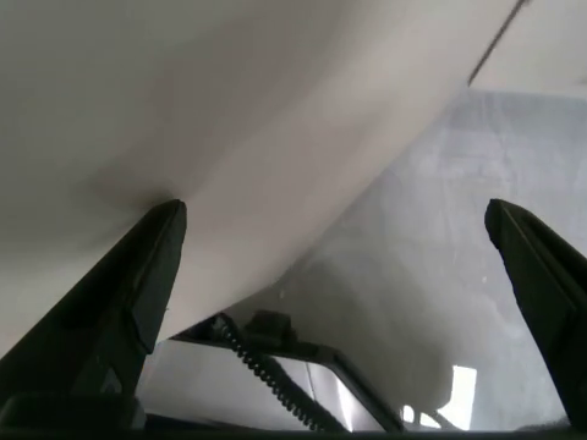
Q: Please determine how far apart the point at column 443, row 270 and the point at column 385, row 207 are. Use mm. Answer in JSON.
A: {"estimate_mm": 139}
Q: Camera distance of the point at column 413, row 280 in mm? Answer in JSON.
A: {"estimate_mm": 655}
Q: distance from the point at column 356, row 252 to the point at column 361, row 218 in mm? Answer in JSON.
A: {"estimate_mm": 58}
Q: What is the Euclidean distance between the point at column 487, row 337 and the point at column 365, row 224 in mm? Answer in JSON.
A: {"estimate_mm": 268}
